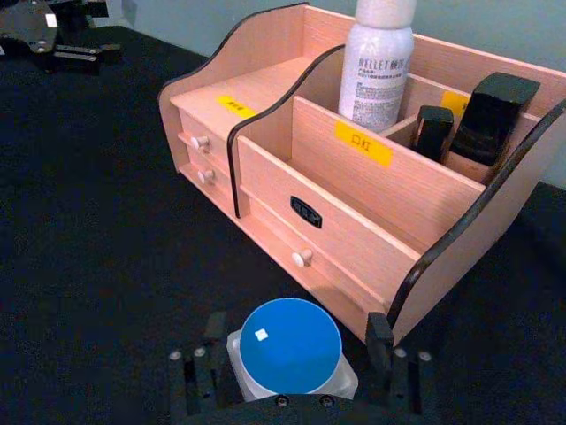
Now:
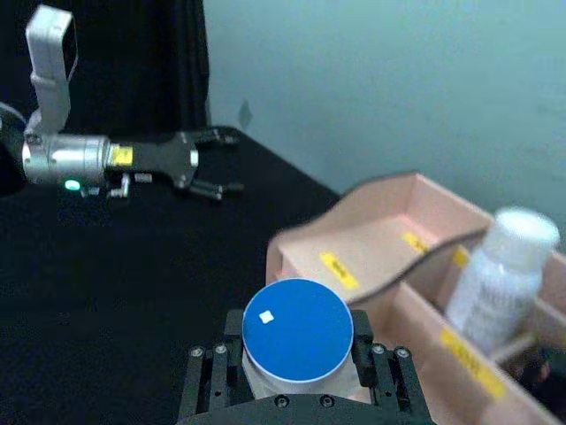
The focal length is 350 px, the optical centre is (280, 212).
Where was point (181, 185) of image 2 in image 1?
[41, 50]
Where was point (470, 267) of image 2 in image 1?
[348, 46]
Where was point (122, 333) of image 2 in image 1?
[21, 226]
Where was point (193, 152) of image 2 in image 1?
[49, 15]
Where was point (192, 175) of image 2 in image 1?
[53, 40]
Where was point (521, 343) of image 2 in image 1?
[407, 121]
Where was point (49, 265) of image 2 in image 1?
out of view
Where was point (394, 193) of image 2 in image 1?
[286, 30]
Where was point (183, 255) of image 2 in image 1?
[79, 148]
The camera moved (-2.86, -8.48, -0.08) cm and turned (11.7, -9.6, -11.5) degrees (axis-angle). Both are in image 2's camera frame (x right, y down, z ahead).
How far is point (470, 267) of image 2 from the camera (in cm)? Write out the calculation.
In image 1: (348, 46)
Lens distortion: small
With the camera's turn undone = (348, 46) rotated by (-11.7, 9.6, 11.5) degrees = (429, 142)
Disparity in y = 142 - 267 = -125 px
Pixels from centre = 142 - 212 = -70 px
Depth = (focal length * move down - pixels from centre * move ahead) / disparity = (350 * (-8.48) - (-70) * (-0.08)) / (-125) = (-2968 - 5.6) / (-125) = -2973.6 / (-125) = 23.8 cm
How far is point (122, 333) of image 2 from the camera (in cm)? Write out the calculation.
In image 1: (21, 226)
Lens distortion: small
With the camera's turn undone = (21, 226) rotated by (-11.7, 9.6, 11.5) degrees = (95, 251)
Disparity in y = 251 - 333 = -82 px
Pixels from centre = 251 - 212 = 39 px
Depth = (focal length * move down - pixels from centre * move ahead) / disparity = (350 * (-8.48) - 39 * (-0.08)) / (-82) = (-2968 - (-3.12)) / (-82) = -2964.88 / (-82) = 36.2 cm
